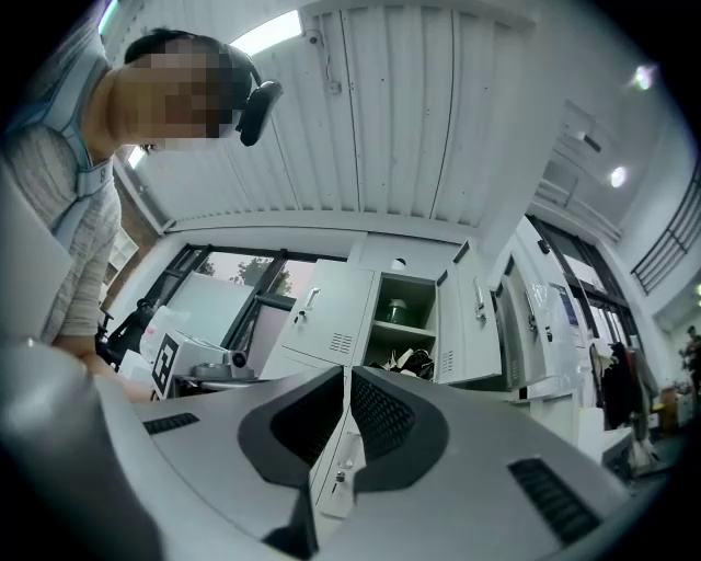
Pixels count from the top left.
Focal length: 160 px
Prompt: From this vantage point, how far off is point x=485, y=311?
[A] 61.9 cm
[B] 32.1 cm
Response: B

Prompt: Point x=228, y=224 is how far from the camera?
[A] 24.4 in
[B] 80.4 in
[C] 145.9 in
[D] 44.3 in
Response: B

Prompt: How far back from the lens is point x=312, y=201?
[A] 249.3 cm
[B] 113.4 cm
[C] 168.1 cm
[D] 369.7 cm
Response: C

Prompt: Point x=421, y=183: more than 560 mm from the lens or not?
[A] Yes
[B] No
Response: A

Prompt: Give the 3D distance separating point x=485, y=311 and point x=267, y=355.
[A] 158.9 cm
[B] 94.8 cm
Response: A

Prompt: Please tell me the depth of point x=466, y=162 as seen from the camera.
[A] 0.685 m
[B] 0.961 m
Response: B

